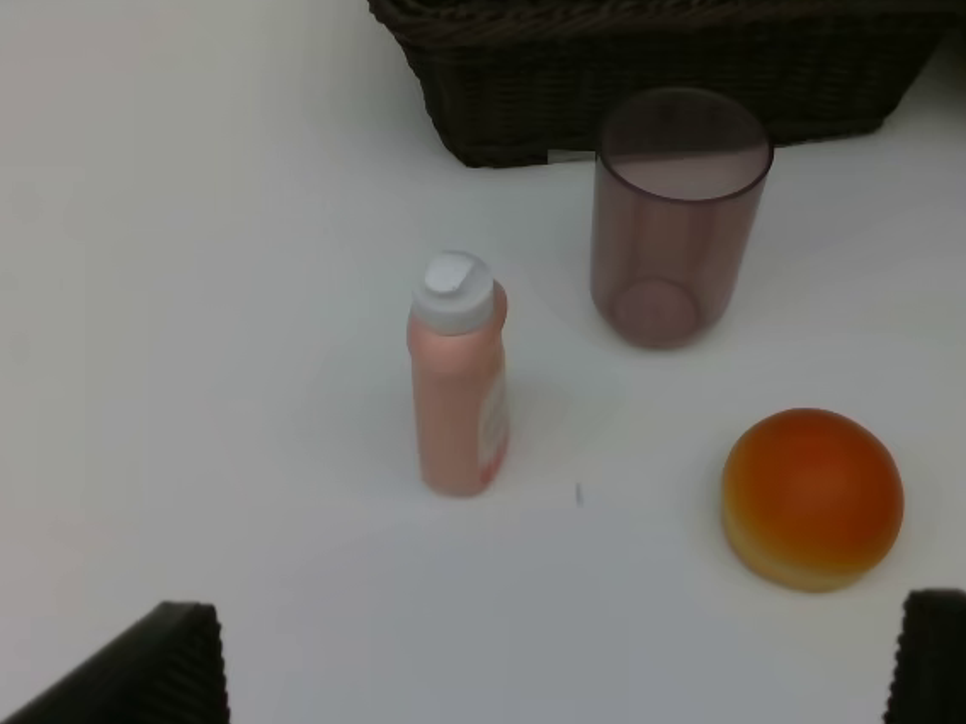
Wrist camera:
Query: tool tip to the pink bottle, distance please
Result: roughly 9 inches
